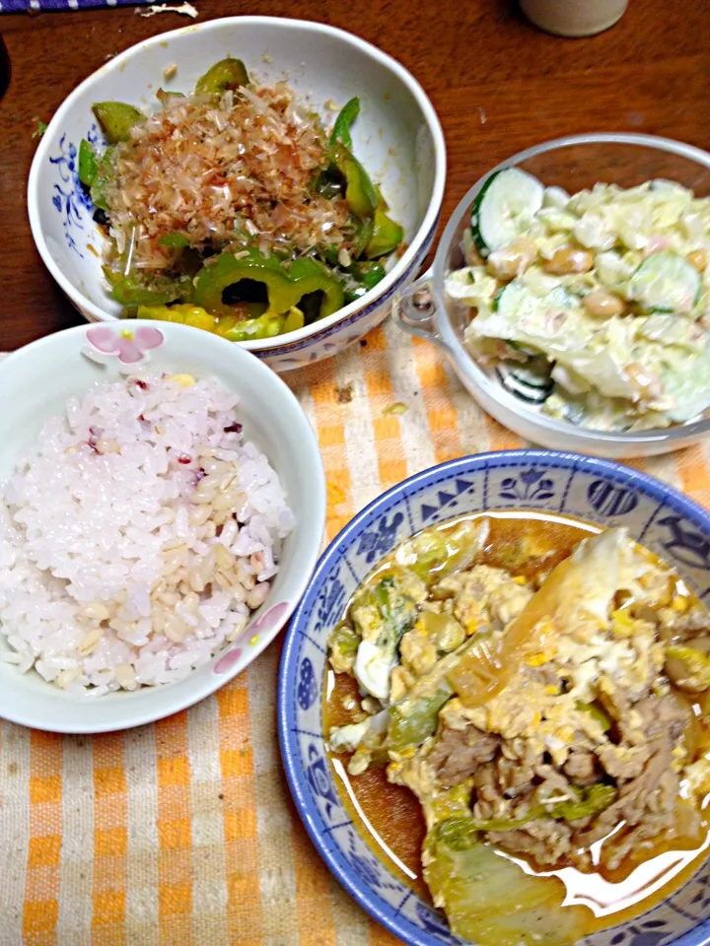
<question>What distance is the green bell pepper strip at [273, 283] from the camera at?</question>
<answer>39.1 centimeters.</answer>
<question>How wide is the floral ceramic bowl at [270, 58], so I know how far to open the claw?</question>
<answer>15.6 centimeters.</answer>
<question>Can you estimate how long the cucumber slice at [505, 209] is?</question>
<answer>3.4 centimeters.</answer>
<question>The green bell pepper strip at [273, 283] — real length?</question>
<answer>5.1 centimeters.</answer>
